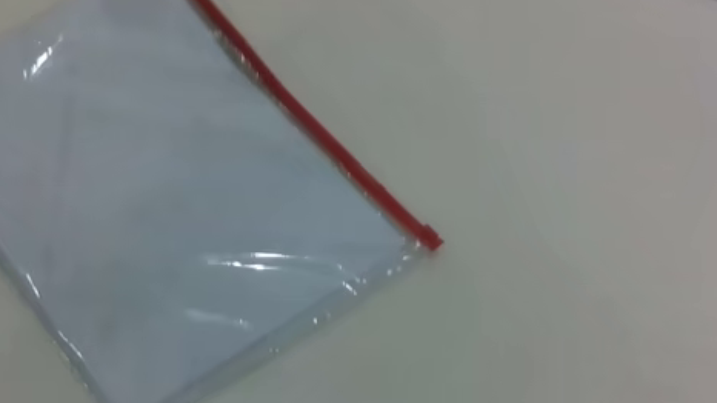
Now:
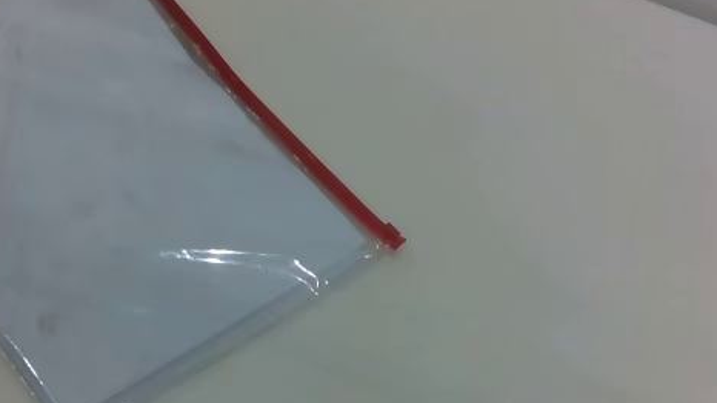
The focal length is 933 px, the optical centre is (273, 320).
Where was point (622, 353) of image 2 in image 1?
[654, 350]
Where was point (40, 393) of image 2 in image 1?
[101, 395]
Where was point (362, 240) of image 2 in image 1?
[401, 242]
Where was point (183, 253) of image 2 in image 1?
[231, 260]
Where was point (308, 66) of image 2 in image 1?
[348, 71]
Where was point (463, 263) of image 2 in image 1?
[500, 264]
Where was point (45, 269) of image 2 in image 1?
[102, 277]
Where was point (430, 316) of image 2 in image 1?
[467, 316]
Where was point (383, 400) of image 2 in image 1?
[422, 399]
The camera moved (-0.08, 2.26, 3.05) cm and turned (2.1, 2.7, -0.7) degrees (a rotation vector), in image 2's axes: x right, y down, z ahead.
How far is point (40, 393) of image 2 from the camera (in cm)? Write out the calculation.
Same point in image 1: (101, 395)
Lens distortion: small
Corrected for the turn = (101, 395) rotated by (-2.1, -2.7, 0.7) degrees = (53, 428)
Disparity in y = 428 - 393 = 35 px
Pixels from centre = 428 - 320 = 108 px
Depth = (focal length * move down - pixels from centre * move ahead) / disparity = (933 * 2.26 - 108 * 3.05) / 35 = (2108.58 - 329.4) / 35 = 1779.18 / 35 = 50.8 cm
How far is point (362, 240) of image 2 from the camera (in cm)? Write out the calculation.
Same point in image 1: (401, 242)
Lens distortion: small
Corrected for the turn = (401, 242) rotated by (-2.1, -2.7, 0.7) degrees = (357, 278)
Disparity in y = 278 - 240 = 38 px
Pixels from centre = 278 - 320 = -42 px
Depth = (focal length * move down - pixels from centre * move ahead) / disparity = (933 * 2.26 - (-42) * 3.05) / 38 = (2108.58 - (-128.1)) / 38 = 2236.68 / 38 = 58.9 cm
